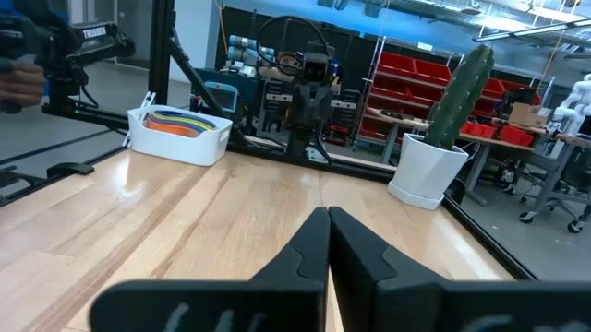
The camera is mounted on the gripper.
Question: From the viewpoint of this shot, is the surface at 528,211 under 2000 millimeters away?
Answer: no

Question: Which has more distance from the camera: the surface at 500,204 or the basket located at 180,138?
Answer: The surface at 500,204 sits farther back.

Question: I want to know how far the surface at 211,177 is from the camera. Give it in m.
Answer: 0.564 meters from the camera.

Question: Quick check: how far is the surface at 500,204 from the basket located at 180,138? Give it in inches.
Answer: Roughly 146.1 inches in a straight line.

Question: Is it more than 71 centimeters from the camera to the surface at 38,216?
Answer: no

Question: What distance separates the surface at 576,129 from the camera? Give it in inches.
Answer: That's 105.4 inches.

